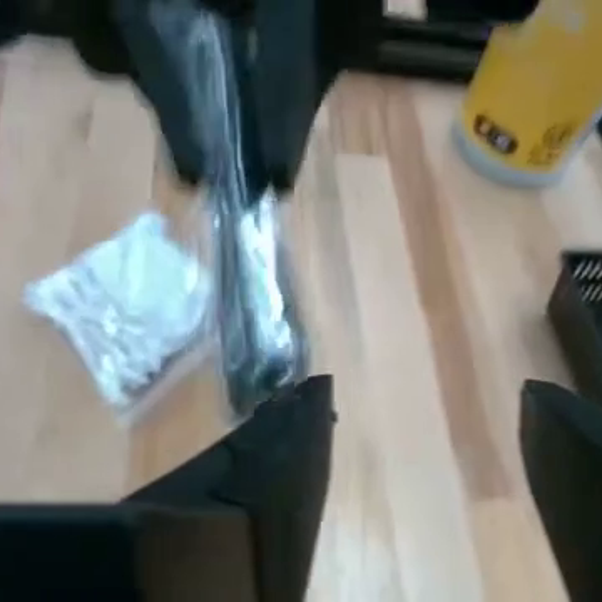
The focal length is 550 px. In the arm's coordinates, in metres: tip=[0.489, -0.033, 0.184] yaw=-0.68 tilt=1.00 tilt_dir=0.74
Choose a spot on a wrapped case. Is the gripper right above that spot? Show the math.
Wrapped case: pixel (246, 301)
Where the gripper would land: (303, 568)
Offset right in the picture ≈ -0.038 m
Offset up in the picture ≈ 0.008 m
Picture right, in the arm's axes = (cos(yaw), sin(yaw)) = (cos(-0.68), sin(-0.68)) = (0.778, -0.629)
Picture up, in the arm's axes = (-sin(yaw), cos(yaw)) = (0.629, 0.778)
Move = offset right * picture right + offset up * picture up = -0.038 * (0.778, -0.629) + 0.008 * (0.629, 0.778) = (-0.025, 0.030) m
Goal = tip + move = (0.489, -0.033) + (-0.025, 0.030) = (0.464, -0.003) m
Distance to move = sqrt((-0.025)^2 + 0.030^2) = 0.039 m
Lined up (within 0.02 m)? 0.039 >= 0.02, so no
